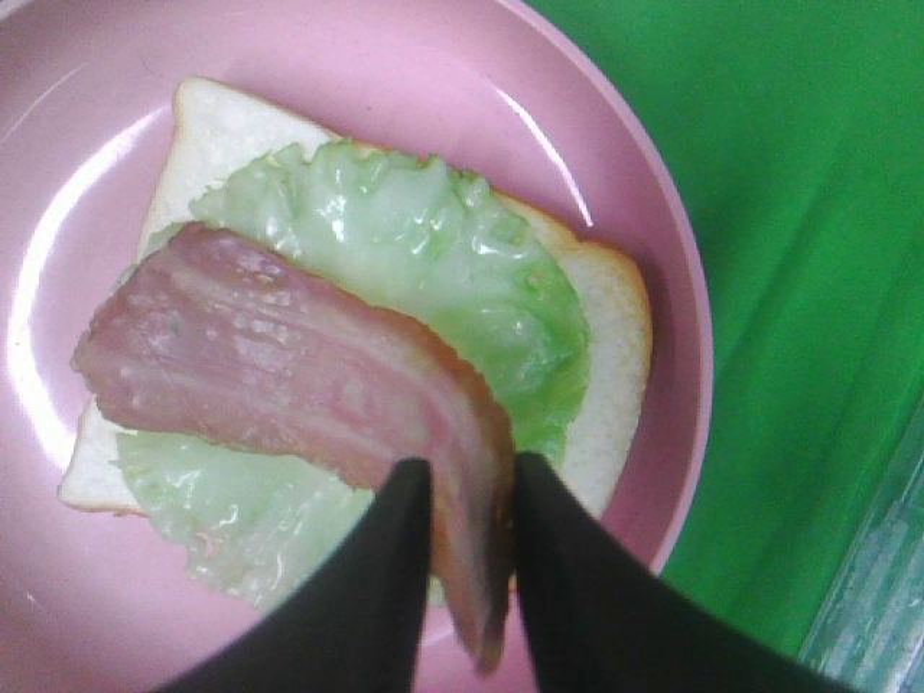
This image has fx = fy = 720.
Along the approach direction, how far is the plate at (477,83) past the fingertips?
A) 9 cm
B) 17 cm
Answer: A
From fingertips to the bacon at (223,345), what's the distance?
A) 10 cm
B) 18 cm
C) 31 cm
D) 6 cm
Answer: D
Tool frame: the plate at (477,83)'s up/down offset from the tool axis?
A) 6 cm up
B) 6 cm down
Answer: A
